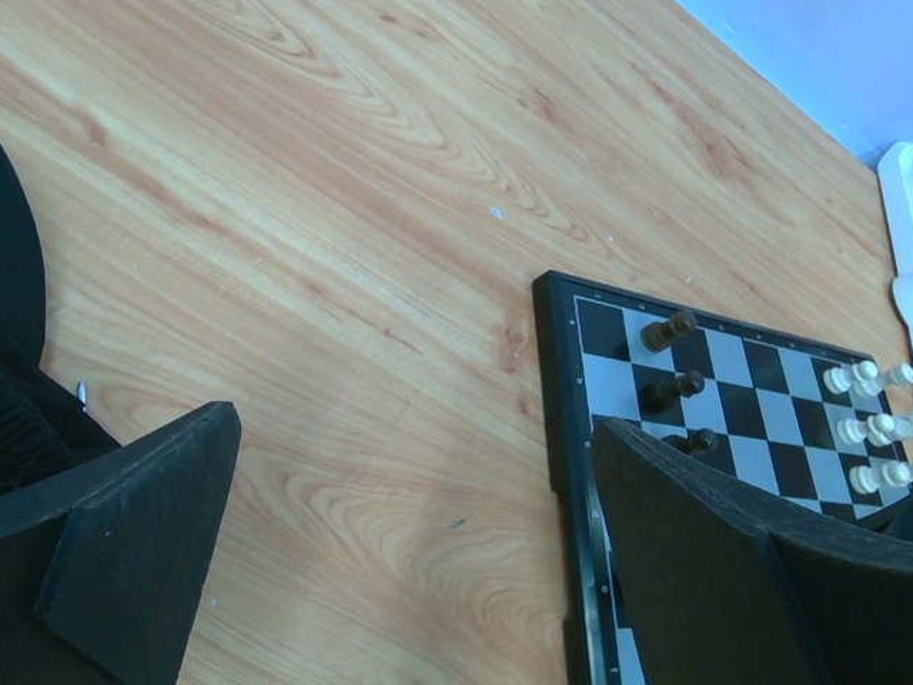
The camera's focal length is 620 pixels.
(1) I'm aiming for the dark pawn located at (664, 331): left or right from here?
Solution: right
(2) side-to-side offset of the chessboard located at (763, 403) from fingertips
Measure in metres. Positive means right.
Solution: 0.201
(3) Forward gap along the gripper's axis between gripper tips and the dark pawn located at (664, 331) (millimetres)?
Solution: 134
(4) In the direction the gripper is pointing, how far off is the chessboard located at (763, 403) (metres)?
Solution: 0.127
